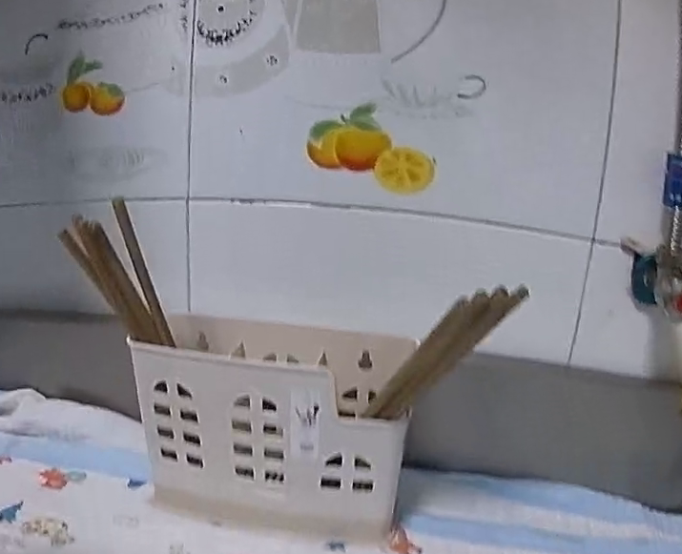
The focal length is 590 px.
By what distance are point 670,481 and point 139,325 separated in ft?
1.518

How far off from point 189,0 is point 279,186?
0.181 meters

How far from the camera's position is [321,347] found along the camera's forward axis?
1.375 ft

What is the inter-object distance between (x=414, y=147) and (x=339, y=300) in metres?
0.140

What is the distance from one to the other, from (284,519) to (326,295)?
0.185m

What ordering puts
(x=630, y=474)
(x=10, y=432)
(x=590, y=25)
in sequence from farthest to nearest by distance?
(x=10, y=432)
(x=630, y=474)
(x=590, y=25)

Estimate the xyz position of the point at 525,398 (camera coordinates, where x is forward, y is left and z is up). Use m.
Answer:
(0.461, -0.152, -0.095)

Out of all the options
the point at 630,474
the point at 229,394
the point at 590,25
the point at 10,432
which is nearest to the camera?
the point at 229,394

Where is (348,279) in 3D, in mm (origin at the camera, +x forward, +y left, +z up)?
(482, -6, -2)

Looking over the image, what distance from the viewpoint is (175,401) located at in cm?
38.5

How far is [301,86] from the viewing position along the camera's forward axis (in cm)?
44.9

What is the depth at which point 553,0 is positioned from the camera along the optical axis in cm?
40.2

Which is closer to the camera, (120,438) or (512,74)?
(512,74)

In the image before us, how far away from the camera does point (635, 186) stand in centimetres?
42.5

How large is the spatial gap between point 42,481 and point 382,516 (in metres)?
0.292

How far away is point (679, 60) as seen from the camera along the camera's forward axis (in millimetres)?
392

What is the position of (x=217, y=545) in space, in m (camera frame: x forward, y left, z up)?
(0.381, 0.090, -0.189)

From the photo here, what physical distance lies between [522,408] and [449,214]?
0.169 m

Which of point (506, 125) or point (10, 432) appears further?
point (10, 432)

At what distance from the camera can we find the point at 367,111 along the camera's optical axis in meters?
0.447

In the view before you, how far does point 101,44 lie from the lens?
45.9 cm

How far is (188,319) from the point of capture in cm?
43.1

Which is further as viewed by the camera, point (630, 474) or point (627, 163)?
point (630, 474)
